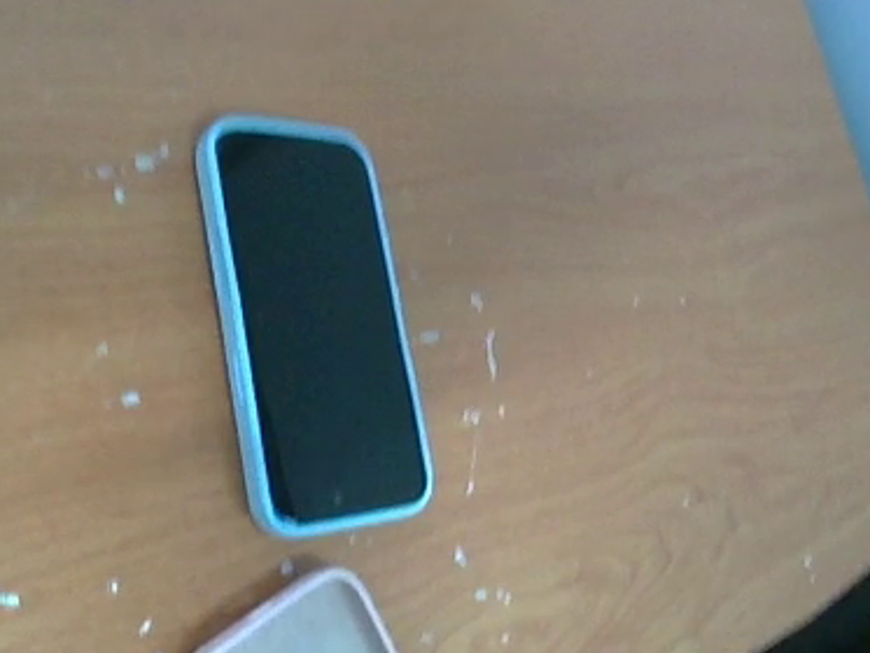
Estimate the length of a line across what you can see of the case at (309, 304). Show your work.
True size ≈ 15.4 cm
Edges: (279, 120), (347, 530)
Size in the image = √((347 - 279)² + (530 - 120)²) = 416 px
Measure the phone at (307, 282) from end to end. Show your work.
True size ≈ 15.3 cm
Edges: (281, 120), (347, 527)
Size in the image = √((347 - 281)² + (527 - 120)²) = 412 px
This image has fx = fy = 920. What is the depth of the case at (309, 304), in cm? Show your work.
Distance = focal length × true size / size in the image = 920 × 15.4 / 416 = 34.1 cm
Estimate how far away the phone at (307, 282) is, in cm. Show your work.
Distance = focal length × true size / size in the image = 920 × 15.3 / 412 = 34.2 cm
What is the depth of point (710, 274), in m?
0.511
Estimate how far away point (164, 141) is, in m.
0.327
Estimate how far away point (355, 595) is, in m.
0.329
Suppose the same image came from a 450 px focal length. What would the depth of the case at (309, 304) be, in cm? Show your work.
Distance = focal length × true size / size in the image = 450 × 15.4 / 416 = 16.7 cm
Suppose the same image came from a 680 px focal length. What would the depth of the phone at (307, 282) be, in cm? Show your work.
Distance = focal length × true size / size in the image = 680 × 15.3 / 412 = 25.3 cm
